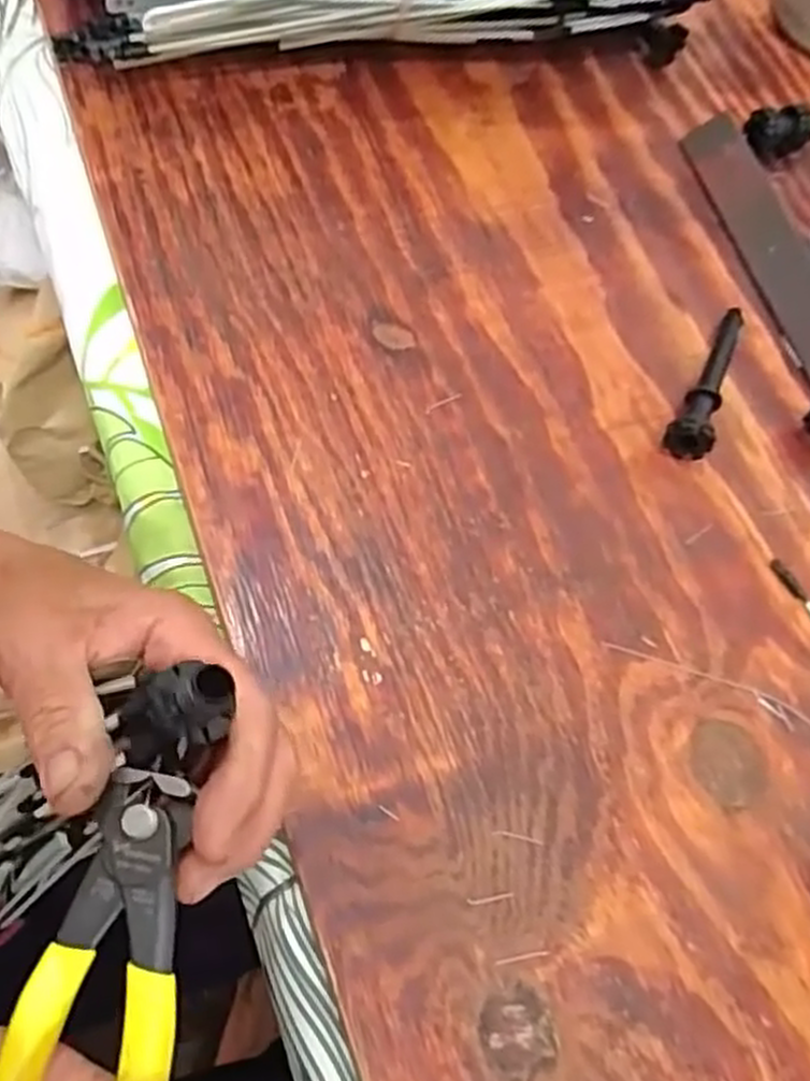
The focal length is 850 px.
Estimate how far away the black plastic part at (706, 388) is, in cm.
40.2
